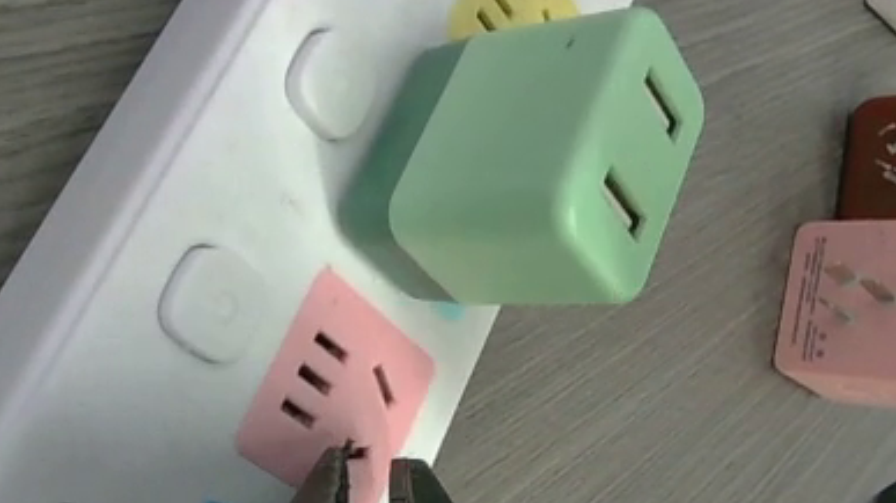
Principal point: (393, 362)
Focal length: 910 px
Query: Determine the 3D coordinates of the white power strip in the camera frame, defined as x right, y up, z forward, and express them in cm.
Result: (-4.4, -1.4, 12.1)
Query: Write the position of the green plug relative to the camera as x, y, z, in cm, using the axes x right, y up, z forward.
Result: (1.8, 2.8, 12.6)
